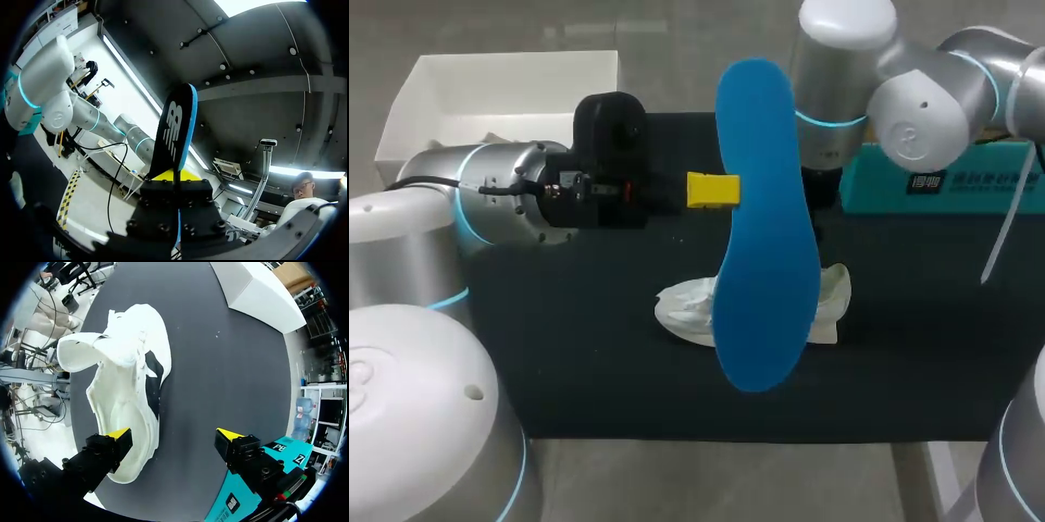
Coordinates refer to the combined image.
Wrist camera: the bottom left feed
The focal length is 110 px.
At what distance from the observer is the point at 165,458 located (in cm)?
21.4

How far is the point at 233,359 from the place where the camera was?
234 millimetres

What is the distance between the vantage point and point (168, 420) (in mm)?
217

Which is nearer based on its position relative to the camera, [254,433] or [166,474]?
[166,474]

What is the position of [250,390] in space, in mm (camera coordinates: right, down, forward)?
(190, 3, 238)

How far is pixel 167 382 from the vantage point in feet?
0.72

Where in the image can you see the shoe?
(130,396)

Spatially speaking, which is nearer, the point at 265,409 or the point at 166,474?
the point at 166,474

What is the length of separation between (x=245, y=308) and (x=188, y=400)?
1.026ft

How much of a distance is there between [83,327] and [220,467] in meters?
0.51

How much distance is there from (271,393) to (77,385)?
0.52 metres

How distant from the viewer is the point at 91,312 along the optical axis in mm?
202

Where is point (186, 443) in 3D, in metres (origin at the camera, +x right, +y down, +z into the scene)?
(0.027, 0.112, 0.219)

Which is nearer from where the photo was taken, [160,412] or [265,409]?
[160,412]

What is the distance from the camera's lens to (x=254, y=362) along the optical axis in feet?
0.79

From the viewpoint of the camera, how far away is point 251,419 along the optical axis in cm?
23.7

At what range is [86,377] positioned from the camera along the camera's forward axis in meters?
0.20

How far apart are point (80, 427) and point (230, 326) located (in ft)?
1.47
